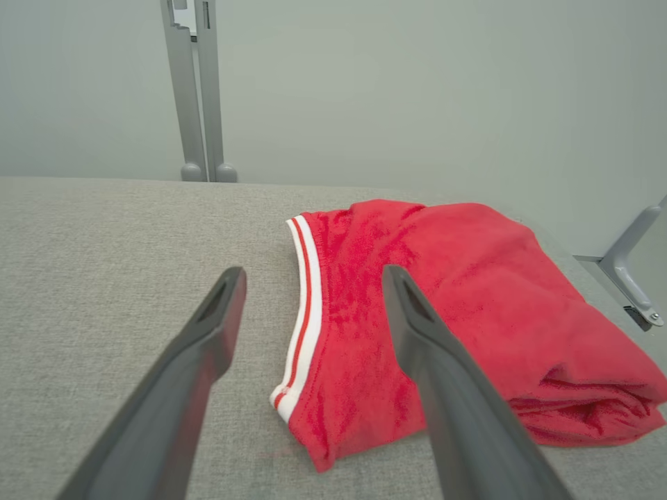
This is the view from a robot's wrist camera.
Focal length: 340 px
At which pixel can you see a metal bracket, and how far away, in m?
(626, 278), 0.88 m

Let me know whether the garment at (467, 305) is farther from the camera than 0.14 m. True or false?
true

Camera distance of point (187, 430)? A rough figure will do.
0.06 m

